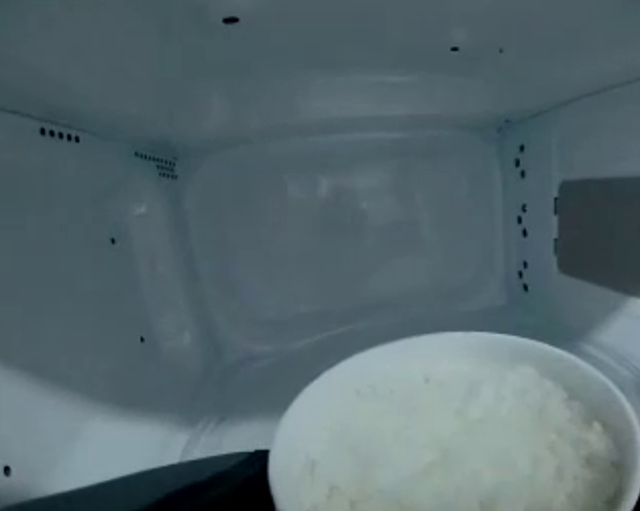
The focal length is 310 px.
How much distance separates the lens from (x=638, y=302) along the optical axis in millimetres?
108

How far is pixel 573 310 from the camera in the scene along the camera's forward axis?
0.168 metres

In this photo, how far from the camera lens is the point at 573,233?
0.165 metres

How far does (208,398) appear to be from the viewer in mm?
226

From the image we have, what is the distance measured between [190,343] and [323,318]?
111 mm

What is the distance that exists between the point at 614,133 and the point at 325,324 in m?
0.265

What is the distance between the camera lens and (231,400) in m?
0.220

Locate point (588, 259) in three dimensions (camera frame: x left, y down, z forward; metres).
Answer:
(-0.174, -0.004, 0.152)

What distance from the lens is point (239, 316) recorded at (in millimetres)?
277

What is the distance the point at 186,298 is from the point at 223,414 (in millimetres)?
95

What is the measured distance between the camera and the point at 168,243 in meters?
0.250

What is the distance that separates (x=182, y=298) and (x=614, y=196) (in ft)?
1.018

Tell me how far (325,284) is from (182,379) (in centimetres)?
13.6

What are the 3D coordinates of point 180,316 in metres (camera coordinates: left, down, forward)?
(0.110, 0.044, 0.248)

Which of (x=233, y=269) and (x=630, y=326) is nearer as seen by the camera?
(x=630, y=326)

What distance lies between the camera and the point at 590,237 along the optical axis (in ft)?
0.489

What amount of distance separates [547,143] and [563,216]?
0.197ft

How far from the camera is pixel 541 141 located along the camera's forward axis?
7.60 inches

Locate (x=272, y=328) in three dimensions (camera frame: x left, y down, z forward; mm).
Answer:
(43, 63, 279)
